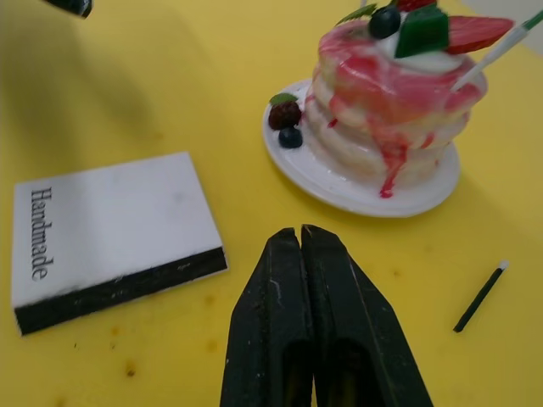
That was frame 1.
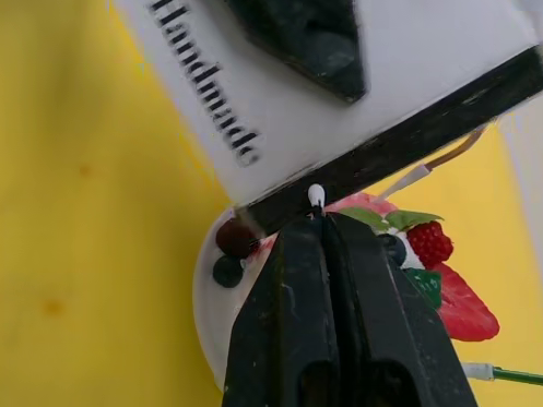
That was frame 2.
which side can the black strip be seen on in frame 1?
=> left
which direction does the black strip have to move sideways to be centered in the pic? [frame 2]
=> left
